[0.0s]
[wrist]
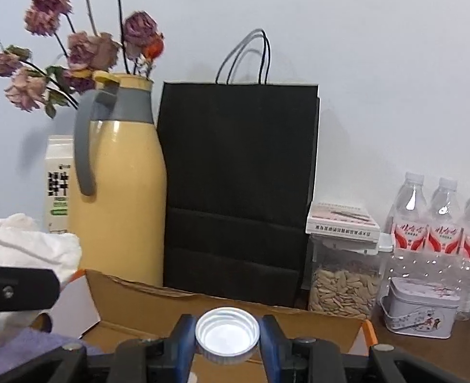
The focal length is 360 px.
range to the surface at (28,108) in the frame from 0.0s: 508 mm.
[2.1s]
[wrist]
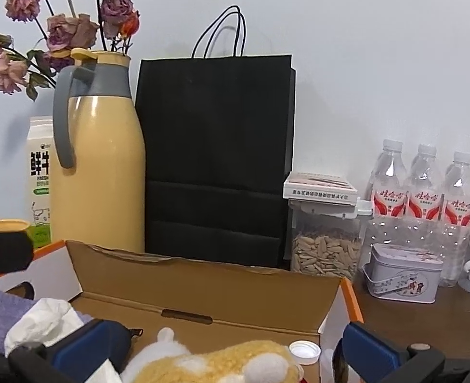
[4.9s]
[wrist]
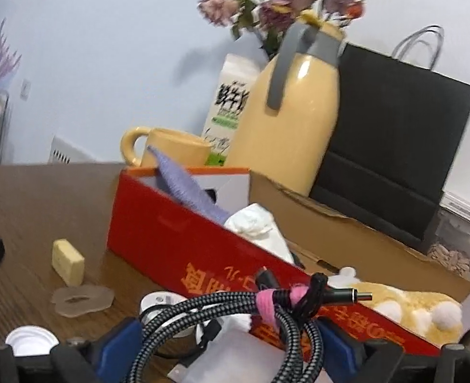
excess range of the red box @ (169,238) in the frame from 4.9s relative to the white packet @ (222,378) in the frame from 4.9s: 109 mm.
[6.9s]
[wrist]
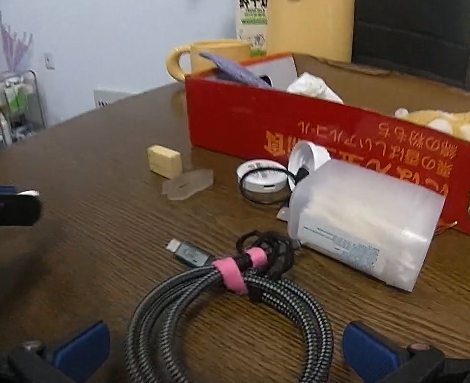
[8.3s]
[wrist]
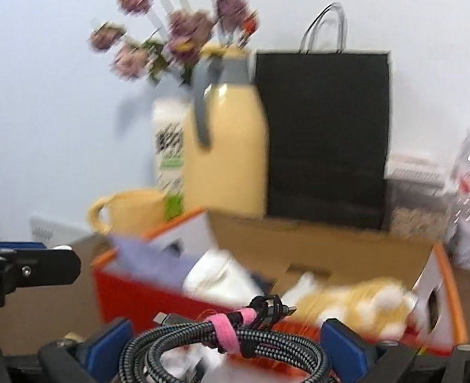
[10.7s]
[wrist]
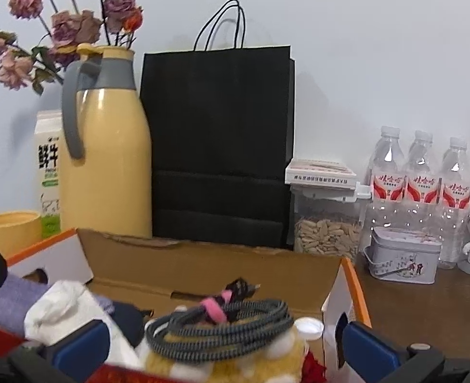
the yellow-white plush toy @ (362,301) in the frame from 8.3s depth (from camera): 259 mm.
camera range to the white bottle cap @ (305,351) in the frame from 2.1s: 315 mm.
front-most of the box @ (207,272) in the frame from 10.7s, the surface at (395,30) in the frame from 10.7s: The box @ (207,272) in the frame from 10.7s.
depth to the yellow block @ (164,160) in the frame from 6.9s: 292 mm.
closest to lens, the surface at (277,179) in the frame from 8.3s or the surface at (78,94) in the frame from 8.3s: The surface at (277,179) in the frame from 8.3s.
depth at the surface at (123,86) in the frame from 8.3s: 924 mm.
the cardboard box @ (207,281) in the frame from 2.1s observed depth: 369 mm.
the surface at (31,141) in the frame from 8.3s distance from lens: 1162 mm.
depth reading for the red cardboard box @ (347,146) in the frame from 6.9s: 262 mm.
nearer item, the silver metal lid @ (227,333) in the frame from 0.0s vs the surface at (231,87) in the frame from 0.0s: The silver metal lid @ (227,333) in the frame from 0.0s.
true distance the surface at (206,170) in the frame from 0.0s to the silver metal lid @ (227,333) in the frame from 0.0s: 434 mm.
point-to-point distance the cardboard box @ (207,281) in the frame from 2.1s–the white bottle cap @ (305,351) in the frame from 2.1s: 125 mm.
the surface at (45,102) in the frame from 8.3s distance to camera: 1088 mm.
